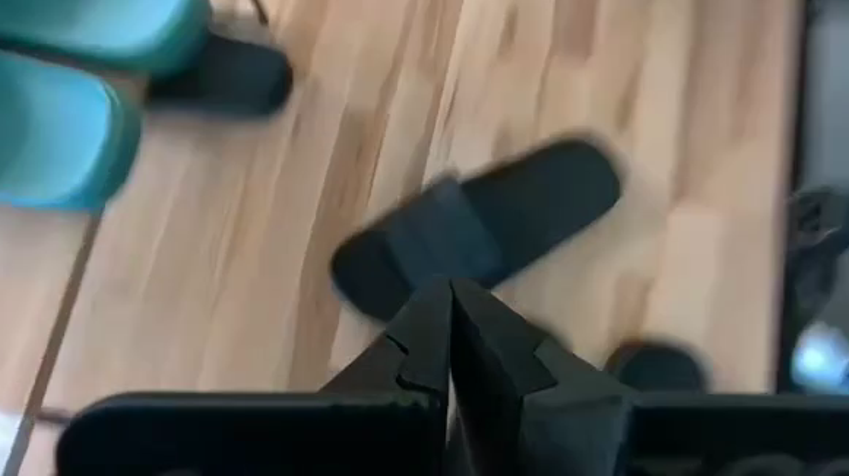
Input: the black slide @ <472, 229> how wide
A) 3.1 cm
B) 9.2 cm
C) 5.3 cm
D) 1.8 cm
Output: B)
